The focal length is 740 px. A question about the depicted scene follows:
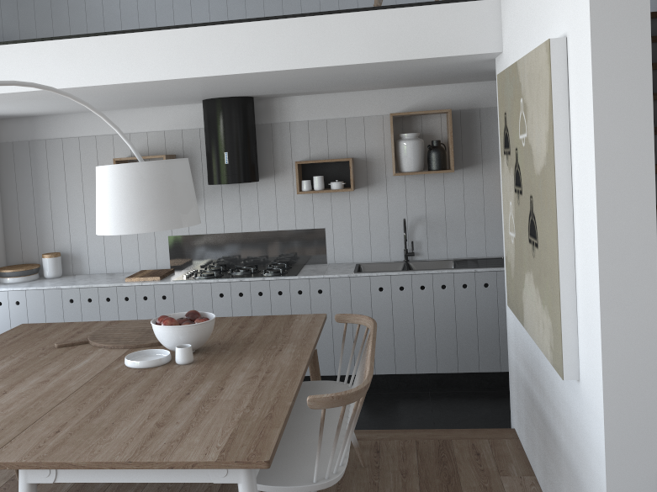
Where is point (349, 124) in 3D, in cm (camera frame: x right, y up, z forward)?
(17, 99, 603)

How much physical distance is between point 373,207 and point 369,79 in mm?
1325

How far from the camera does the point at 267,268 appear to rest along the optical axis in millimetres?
5899

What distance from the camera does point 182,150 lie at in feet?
20.3

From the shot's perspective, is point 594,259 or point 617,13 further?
point 594,259

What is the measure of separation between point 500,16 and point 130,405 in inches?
109

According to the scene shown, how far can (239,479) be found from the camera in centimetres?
238

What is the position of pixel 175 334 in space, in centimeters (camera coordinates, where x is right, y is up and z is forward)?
(-71, -41, 345)

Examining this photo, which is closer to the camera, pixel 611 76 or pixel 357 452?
pixel 611 76

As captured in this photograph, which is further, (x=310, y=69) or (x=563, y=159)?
(x=310, y=69)

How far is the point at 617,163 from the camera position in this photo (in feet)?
7.73

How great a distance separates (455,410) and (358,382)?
1890mm

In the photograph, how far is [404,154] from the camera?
19.0 ft

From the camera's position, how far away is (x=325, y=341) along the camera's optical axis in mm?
5700

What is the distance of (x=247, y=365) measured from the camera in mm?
3326

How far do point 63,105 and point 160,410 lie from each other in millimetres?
3384

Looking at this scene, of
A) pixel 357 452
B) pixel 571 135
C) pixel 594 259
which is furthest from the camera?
pixel 357 452

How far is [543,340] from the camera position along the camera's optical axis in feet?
10.2

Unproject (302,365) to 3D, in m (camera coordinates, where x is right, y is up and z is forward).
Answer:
(-0.11, -0.52, 3.28)

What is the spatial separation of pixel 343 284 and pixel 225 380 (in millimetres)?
2582

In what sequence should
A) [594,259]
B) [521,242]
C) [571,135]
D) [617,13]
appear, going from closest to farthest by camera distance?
[617,13] < [594,259] < [571,135] < [521,242]

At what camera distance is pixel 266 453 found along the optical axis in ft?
7.69

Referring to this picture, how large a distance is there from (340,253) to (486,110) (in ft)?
5.37
